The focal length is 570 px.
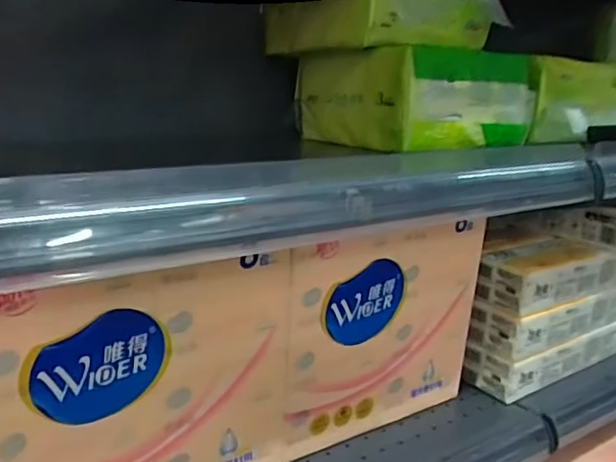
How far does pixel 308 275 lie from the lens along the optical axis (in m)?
0.50

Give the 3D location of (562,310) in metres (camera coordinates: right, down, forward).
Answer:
(0.303, 0.095, 0.700)

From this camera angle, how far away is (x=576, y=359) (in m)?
0.75

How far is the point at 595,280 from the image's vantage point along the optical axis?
74.2 centimetres

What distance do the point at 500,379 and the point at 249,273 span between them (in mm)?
377

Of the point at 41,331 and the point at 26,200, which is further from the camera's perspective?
the point at 41,331

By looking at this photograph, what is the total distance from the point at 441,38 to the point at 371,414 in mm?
410

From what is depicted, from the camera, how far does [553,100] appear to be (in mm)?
706

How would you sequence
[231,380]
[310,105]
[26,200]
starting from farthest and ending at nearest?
[310,105]
[231,380]
[26,200]

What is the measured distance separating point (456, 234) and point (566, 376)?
0.28 meters

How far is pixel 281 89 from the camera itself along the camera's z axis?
751 millimetres

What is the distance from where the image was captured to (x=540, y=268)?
65.2 cm

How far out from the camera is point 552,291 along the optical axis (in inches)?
26.40

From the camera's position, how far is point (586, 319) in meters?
0.75

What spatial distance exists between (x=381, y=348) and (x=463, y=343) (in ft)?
0.43

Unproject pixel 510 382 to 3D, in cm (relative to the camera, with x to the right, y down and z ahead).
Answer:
(23.4, 17.7, 67.8)

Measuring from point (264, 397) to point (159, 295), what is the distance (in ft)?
0.49

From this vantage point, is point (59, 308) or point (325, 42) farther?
point (325, 42)

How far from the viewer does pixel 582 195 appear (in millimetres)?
574

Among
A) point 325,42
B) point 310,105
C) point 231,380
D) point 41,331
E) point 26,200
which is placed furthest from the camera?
point 310,105

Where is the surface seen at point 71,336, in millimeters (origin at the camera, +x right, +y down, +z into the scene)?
(-164, 73, 385)

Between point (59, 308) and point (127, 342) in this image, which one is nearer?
point (59, 308)

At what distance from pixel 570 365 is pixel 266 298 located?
463 millimetres
